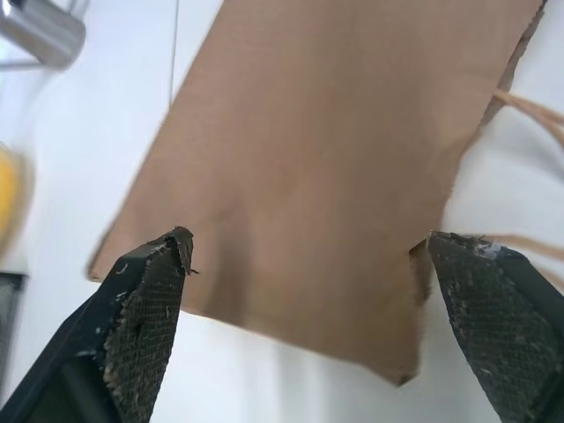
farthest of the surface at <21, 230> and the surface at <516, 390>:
the surface at <21, 230>
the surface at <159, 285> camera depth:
79mm
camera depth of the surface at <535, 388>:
61mm
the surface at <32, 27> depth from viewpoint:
419mm
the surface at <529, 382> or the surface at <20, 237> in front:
the surface at <529, 382>
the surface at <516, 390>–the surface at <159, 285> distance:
76mm
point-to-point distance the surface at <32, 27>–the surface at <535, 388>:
564mm
